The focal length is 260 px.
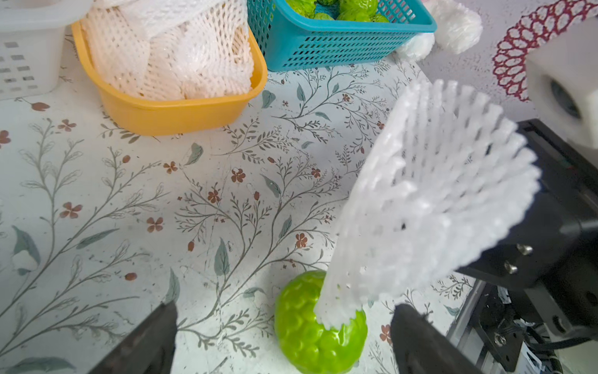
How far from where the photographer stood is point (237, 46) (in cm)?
25.6

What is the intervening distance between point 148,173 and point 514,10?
67.8 cm

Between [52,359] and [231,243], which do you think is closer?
[52,359]

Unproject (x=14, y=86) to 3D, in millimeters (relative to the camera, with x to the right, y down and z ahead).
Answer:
(-215, -72, 181)

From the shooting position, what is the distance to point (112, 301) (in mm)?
192

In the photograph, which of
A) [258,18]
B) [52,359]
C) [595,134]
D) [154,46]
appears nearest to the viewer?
[595,134]

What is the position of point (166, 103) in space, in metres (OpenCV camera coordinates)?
(-0.108, -0.063, 0.202)

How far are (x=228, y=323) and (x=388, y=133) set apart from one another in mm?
206

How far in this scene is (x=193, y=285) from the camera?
0.221 m

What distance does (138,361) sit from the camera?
70 millimetres

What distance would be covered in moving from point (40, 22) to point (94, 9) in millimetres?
98

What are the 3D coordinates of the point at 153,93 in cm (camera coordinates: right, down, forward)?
(-12.0, -7.2, 20.4)

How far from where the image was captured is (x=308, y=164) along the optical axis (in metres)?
0.328

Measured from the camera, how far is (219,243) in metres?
0.243

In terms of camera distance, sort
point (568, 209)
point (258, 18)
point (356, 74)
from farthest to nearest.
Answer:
point (356, 74)
point (258, 18)
point (568, 209)

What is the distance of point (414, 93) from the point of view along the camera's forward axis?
8.9 cm

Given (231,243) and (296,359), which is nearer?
(296,359)

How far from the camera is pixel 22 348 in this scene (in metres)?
0.163

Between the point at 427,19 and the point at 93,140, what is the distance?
1.698ft

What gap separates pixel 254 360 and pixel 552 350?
1.451 ft

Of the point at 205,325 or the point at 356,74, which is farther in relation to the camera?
the point at 356,74

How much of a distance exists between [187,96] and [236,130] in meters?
0.084

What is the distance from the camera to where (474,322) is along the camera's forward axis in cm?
35.9
